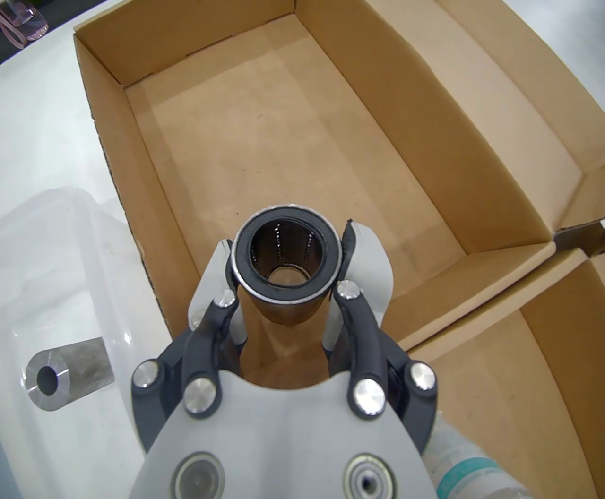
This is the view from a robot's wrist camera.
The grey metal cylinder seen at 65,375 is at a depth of 0.13 m.
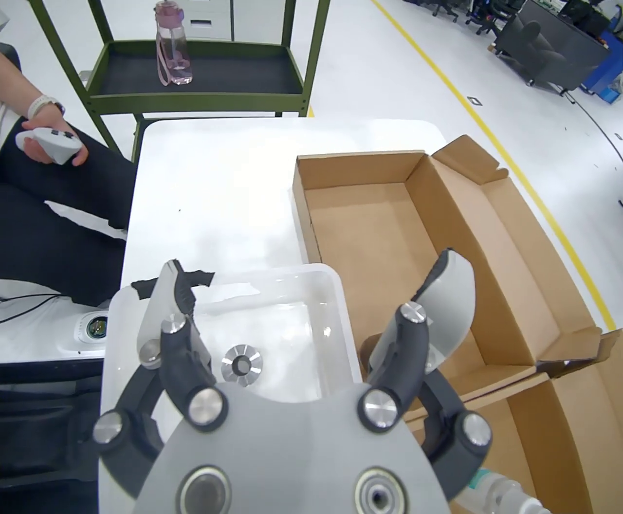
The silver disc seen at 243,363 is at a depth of 0.22 m.
